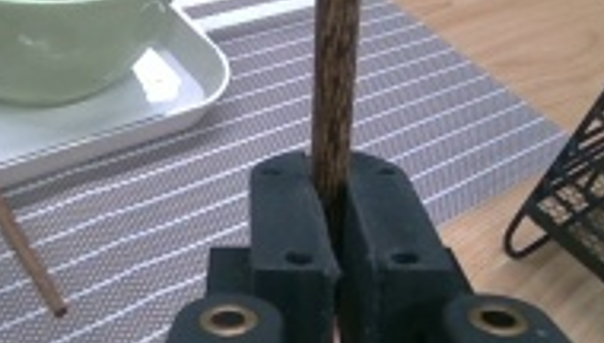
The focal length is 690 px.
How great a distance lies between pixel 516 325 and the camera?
0.07m

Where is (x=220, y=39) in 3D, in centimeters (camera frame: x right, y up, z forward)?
(-4.1, 6.6, 34.2)

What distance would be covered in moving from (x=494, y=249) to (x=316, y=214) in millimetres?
209

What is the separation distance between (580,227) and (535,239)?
0.02 metres

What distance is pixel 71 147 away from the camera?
0.24m

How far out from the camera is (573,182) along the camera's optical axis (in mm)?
288

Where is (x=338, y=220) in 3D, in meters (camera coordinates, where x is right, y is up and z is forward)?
(0.005, -0.007, 0.101)

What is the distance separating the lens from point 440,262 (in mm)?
79

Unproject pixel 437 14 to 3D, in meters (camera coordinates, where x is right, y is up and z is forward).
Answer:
(0.079, 0.093, 0.416)

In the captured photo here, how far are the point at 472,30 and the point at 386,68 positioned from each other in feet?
0.27

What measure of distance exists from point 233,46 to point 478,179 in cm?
13.3

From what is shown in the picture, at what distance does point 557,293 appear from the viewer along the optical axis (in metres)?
0.27

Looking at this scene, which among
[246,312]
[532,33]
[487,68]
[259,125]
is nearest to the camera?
[246,312]

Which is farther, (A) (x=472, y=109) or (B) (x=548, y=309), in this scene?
(A) (x=472, y=109)

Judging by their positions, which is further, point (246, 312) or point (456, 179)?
point (456, 179)

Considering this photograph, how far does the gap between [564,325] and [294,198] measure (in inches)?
7.96

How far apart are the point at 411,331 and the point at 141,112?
0.23m

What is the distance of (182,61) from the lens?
31.3 cm

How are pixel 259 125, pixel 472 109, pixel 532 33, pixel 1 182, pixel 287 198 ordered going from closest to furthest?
pixel 287 198 → pixel 1 182 → pixel 259 125 → pixel 472 109 → pixel 532 33

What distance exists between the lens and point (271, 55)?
34.2cm

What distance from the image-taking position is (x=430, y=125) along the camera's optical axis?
1.098ft

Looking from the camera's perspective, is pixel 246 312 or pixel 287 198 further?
pixel 287 198

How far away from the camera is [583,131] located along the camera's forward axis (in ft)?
0.79
